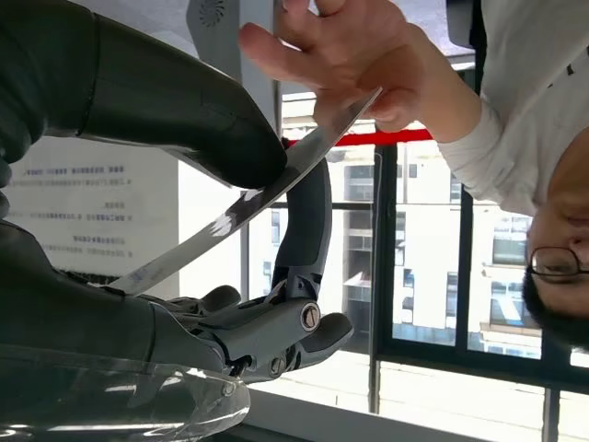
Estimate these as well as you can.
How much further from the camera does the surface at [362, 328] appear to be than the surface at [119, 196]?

1.8 ft

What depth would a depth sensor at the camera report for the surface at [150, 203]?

10.2 ft

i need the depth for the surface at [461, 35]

3.2 ft

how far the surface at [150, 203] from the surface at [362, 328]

7.2 ft

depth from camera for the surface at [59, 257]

11.1 ft

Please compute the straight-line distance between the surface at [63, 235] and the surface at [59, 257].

0.7 ft

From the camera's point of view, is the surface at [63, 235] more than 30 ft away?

Nope

